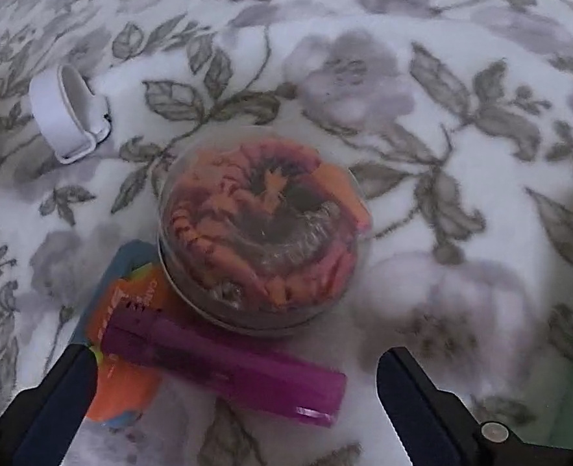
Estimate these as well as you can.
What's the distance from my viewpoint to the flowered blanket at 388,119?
175 millimetres

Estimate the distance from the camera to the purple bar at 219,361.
118 millimetres

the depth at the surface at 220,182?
126 millimetres

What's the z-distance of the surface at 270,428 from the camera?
125 millimetres

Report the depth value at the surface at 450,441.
69 millimetres

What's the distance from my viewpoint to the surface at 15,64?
275 millimetres

